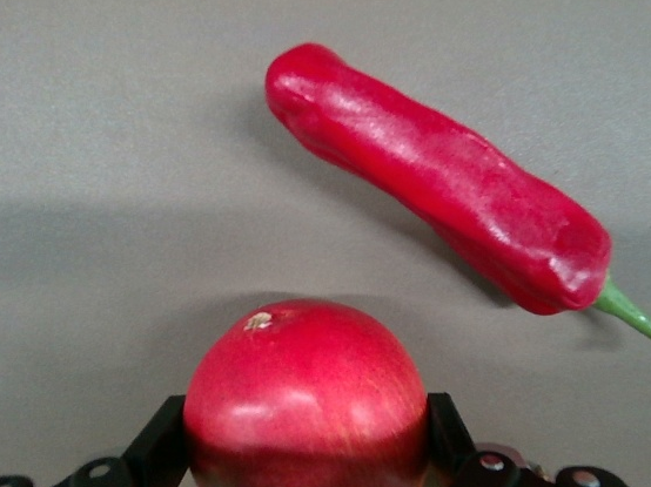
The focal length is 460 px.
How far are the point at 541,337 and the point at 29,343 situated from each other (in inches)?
8.05

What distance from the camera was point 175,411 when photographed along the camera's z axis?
0.463 ft

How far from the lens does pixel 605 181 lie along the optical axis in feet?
0.581

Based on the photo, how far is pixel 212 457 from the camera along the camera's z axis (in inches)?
4.84

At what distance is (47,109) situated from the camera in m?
0.172

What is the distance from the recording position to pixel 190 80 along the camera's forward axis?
0.171 meters

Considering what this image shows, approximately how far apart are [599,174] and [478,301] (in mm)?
70

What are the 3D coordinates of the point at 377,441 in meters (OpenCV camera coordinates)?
(0.014, 0.052, 0.119)

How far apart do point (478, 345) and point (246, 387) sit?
0.338ft

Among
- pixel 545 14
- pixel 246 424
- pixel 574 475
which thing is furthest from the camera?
pixel 545 14

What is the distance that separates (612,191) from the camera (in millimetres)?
177

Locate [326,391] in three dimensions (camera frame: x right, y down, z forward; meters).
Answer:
(0.000, 0.039, 0.119)

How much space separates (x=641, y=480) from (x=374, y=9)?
0.224 meters

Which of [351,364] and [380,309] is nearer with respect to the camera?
[351,364]

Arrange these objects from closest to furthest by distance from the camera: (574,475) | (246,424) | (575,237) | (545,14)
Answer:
(574,475) → (246,424) → (575,237) → (545,14)

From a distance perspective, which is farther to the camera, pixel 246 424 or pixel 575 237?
pixel 575 237

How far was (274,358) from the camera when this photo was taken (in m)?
0.124

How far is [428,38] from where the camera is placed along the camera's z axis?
0.171 metres

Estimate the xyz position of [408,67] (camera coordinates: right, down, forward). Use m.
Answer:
(0.032, -0.067, 0.172)

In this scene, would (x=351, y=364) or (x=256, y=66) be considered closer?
(x=351, y=364)

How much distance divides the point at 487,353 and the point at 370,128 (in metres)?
0.107

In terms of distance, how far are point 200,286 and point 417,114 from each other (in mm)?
104

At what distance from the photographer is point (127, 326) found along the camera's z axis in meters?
0.180
